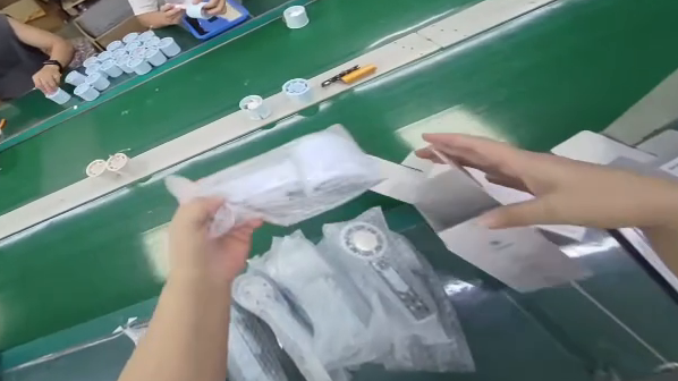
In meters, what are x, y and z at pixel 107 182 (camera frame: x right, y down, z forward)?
(-0.522, 0.003, 0.750)

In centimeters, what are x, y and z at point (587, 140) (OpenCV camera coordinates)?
(33.6, -11.0, 68.6)

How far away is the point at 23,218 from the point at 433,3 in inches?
50.59

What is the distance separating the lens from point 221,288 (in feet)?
1.135

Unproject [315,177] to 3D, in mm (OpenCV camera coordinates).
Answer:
(-18, -13, 322)

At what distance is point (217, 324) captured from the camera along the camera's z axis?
1.120 ft

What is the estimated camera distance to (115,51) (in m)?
0.870

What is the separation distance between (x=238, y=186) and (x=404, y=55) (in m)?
0.621

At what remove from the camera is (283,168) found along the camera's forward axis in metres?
0.335

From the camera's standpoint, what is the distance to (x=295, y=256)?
539mm

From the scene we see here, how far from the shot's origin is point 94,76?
0.839 meters

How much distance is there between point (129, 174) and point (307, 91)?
0.471m

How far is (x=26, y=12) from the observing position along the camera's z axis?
75.67 inches

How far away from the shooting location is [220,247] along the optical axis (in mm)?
342

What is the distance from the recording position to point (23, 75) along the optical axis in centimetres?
96.9
